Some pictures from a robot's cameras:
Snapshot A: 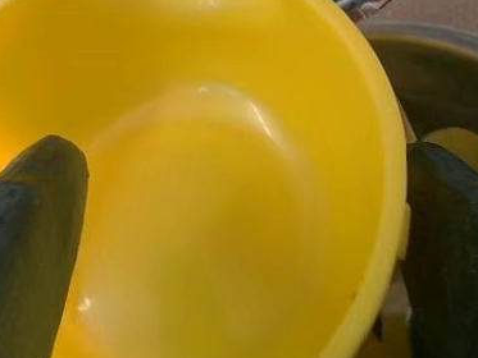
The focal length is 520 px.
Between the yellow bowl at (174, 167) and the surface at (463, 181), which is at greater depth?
The yellow bowl at (174, 167).

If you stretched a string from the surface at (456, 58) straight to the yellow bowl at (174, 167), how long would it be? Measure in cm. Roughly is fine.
8 centimeters.

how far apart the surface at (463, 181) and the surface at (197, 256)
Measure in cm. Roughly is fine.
7 centimeters.

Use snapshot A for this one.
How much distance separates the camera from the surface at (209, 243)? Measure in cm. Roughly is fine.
13 centimeters.

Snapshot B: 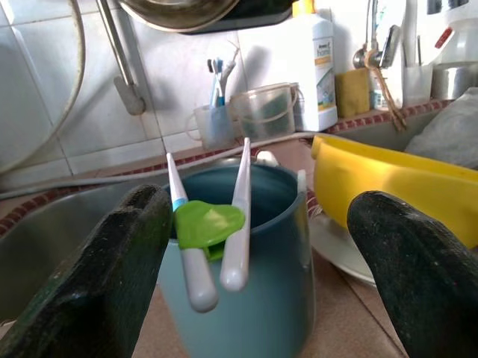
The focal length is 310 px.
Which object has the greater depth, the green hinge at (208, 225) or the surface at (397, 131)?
The surface at (397, 131).

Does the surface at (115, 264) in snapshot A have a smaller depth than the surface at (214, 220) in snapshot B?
No.

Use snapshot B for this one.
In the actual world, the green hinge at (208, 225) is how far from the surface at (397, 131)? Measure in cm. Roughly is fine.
60 centimeters.

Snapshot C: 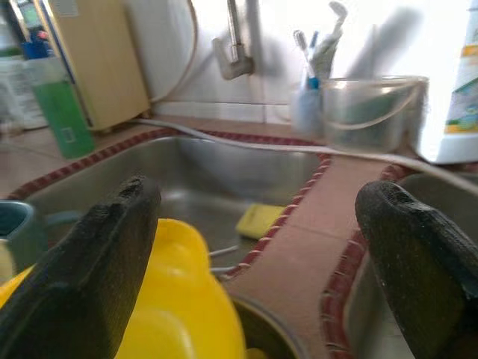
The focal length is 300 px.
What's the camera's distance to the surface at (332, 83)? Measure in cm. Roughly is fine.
37 centimeters.

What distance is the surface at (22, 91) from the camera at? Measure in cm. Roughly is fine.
74 centimeters.

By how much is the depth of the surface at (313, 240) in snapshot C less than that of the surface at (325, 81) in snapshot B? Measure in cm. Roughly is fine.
26 centimeters.

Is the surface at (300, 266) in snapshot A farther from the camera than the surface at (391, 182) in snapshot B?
No.

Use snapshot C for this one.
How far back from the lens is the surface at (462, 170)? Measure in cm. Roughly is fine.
34 centimeters.

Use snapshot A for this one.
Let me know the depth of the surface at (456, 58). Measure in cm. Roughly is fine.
14 centimeters.

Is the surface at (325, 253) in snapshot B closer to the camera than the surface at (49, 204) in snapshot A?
No.

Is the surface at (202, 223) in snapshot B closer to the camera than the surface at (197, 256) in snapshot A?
Yes.

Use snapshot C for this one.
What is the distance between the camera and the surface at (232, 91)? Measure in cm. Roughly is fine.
58 centimeters.

